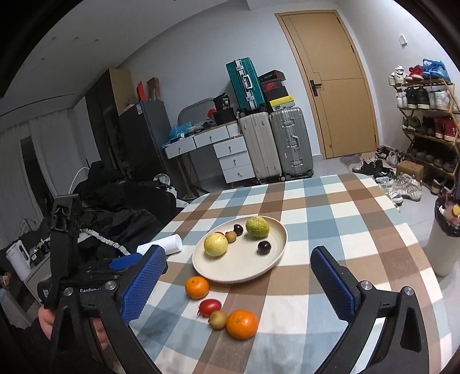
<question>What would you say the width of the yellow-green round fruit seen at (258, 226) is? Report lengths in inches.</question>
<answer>My estimate is 1.9 in.</answer>
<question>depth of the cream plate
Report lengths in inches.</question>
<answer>About 12.6 in.</answer>
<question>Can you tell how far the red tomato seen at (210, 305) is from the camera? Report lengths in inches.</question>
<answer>8.8 in, roughly.</answer>
